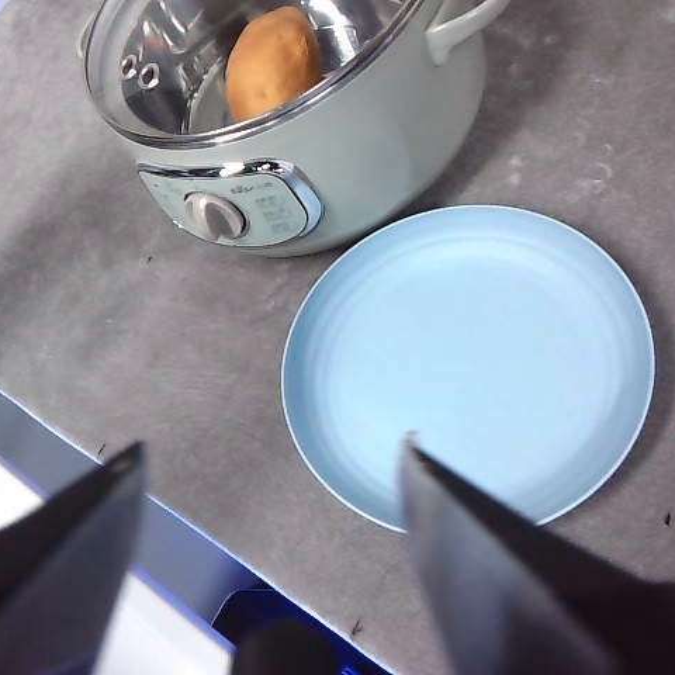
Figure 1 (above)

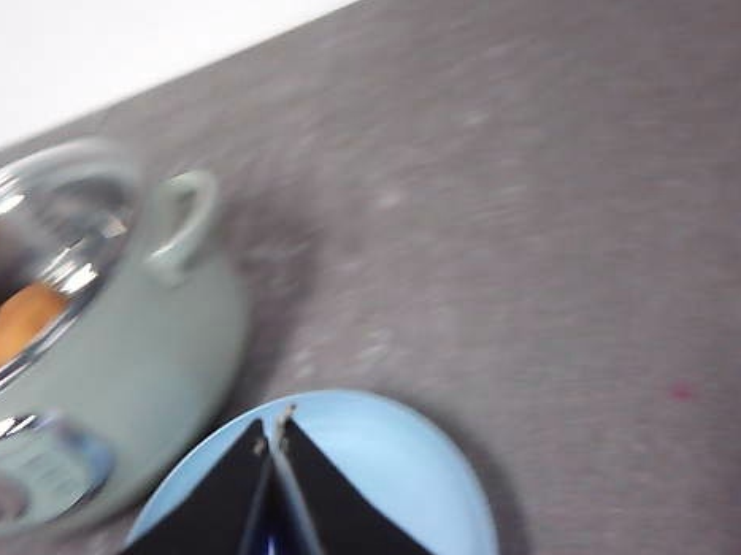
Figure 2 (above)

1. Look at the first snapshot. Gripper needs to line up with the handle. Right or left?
right
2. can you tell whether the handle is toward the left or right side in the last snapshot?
left
